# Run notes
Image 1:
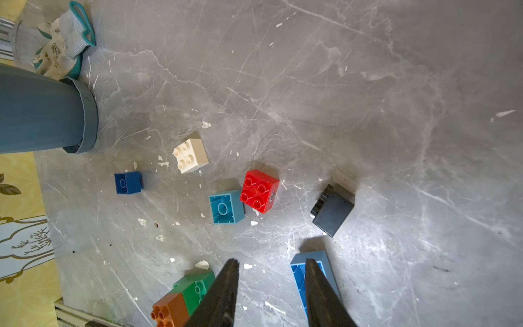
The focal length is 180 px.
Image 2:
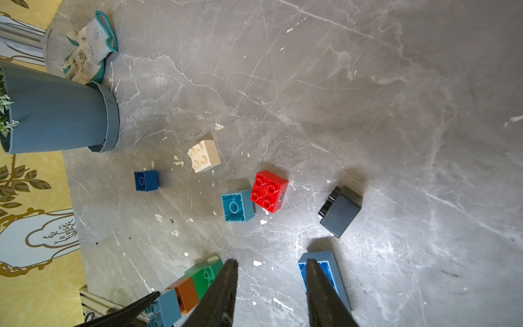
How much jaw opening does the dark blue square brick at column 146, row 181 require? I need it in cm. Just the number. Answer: 4.2
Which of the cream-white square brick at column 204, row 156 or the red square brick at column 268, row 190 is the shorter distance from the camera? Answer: red square brick
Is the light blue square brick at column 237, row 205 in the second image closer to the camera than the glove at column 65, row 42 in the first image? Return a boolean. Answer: true
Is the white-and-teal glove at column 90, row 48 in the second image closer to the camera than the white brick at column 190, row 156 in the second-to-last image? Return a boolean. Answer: false
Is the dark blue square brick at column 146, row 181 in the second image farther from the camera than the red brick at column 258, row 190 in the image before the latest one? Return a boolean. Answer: true
